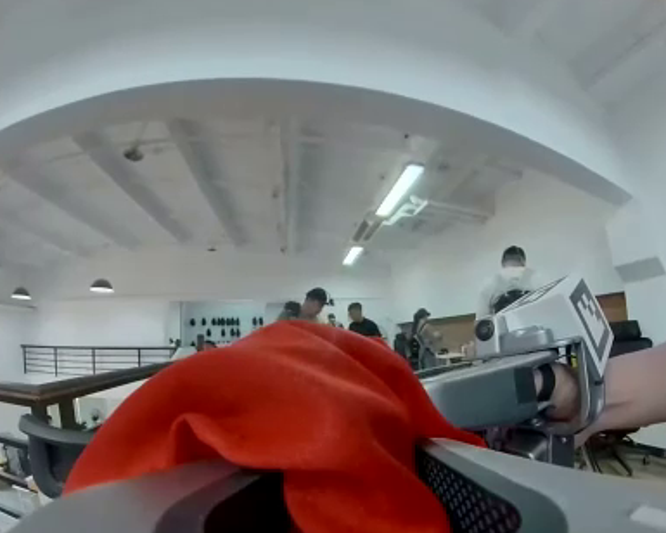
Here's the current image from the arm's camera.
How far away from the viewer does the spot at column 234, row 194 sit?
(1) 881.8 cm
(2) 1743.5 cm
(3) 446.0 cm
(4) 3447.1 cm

(3)

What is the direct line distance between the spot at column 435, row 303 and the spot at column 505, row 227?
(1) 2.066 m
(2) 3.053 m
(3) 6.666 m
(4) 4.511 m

(1)

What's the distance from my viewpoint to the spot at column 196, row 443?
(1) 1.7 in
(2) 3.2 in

(2)

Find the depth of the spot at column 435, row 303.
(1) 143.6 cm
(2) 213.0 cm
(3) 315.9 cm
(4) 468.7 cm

(4)

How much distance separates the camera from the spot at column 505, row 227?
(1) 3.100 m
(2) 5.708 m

(1)

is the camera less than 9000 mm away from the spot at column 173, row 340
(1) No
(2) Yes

(2)

